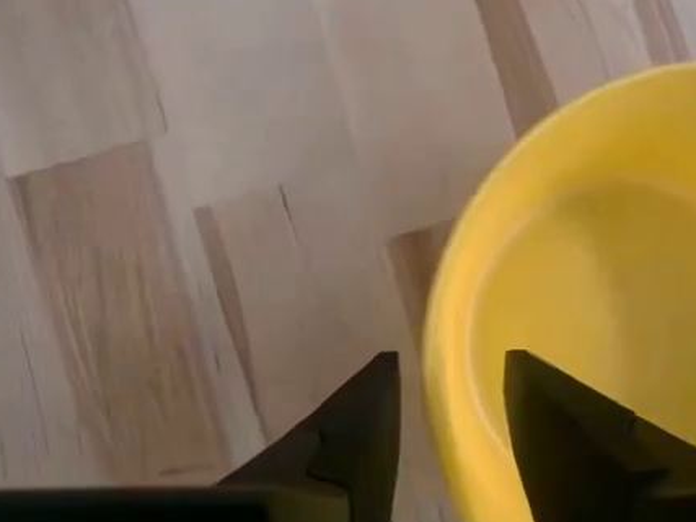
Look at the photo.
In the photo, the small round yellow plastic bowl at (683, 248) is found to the right of the gripper.
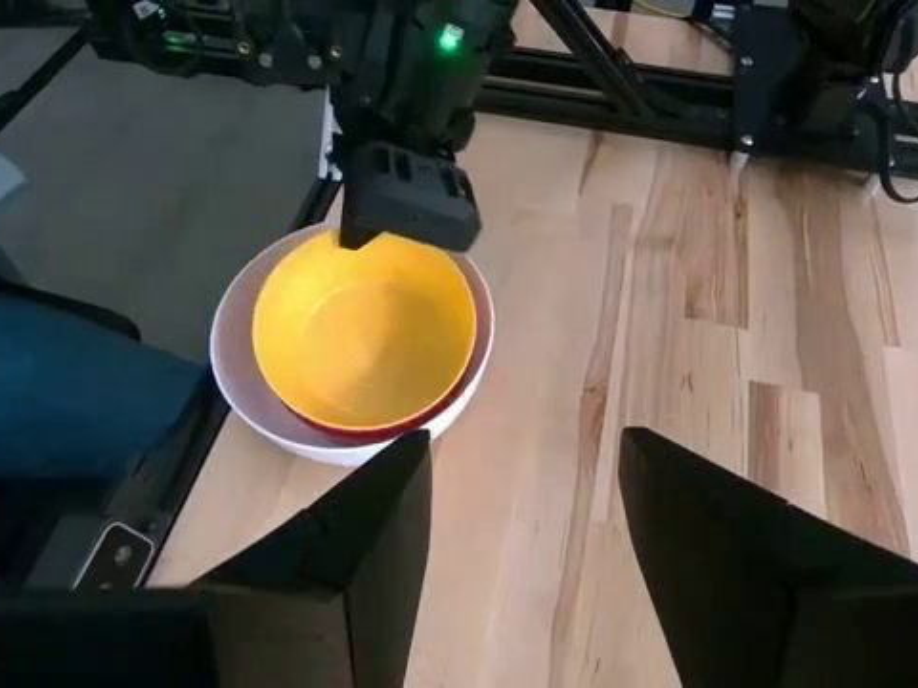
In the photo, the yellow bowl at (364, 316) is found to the left of the gripper.
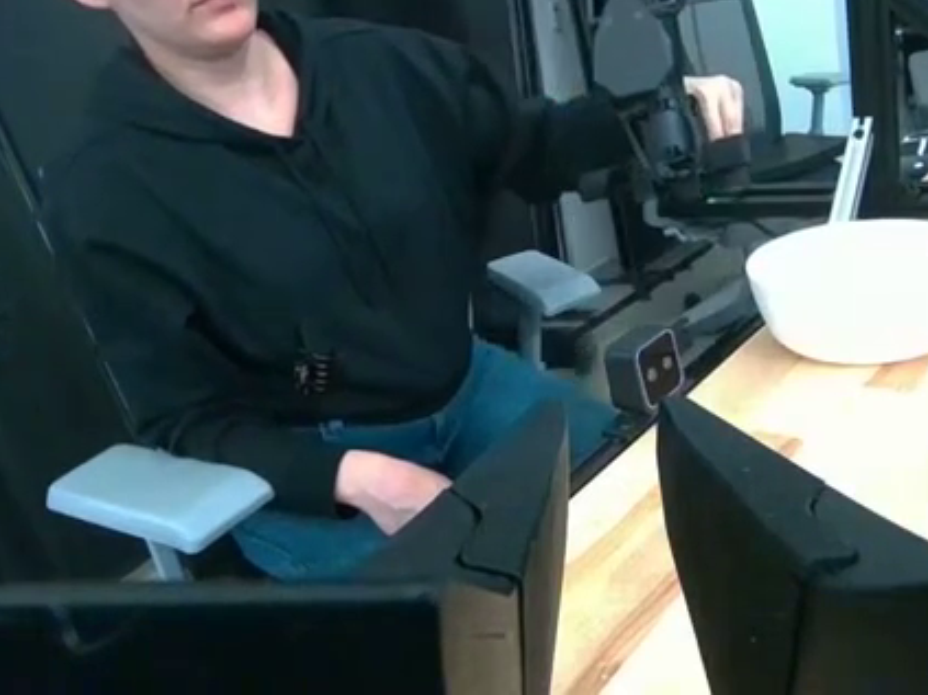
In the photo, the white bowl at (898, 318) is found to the right of the gripper.
